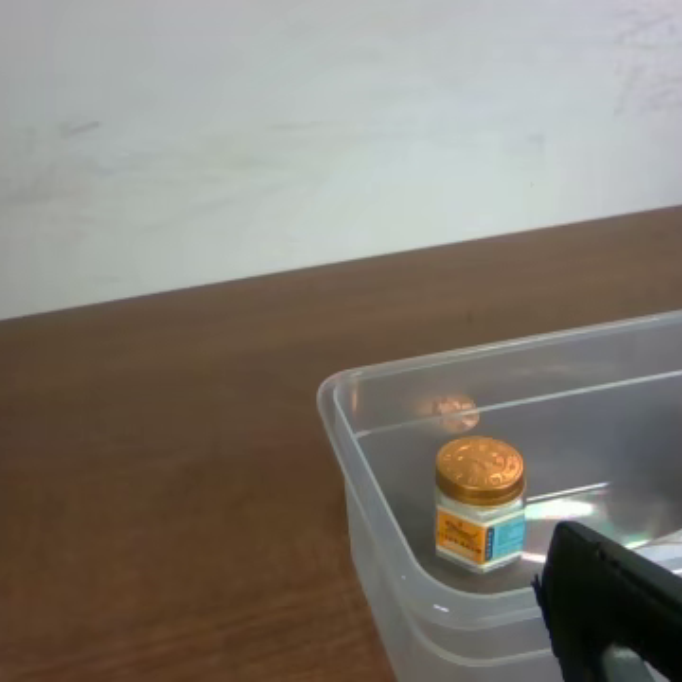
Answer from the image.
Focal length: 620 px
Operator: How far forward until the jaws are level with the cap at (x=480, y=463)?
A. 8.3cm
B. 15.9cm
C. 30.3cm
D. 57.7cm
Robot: B
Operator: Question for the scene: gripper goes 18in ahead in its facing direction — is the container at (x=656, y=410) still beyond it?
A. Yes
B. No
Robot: B
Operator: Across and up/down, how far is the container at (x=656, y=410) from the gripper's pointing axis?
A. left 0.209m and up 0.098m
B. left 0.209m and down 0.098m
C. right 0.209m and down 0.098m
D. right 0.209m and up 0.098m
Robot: C
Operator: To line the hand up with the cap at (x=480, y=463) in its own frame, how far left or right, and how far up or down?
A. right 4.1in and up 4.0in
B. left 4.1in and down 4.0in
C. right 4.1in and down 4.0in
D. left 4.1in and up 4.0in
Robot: C
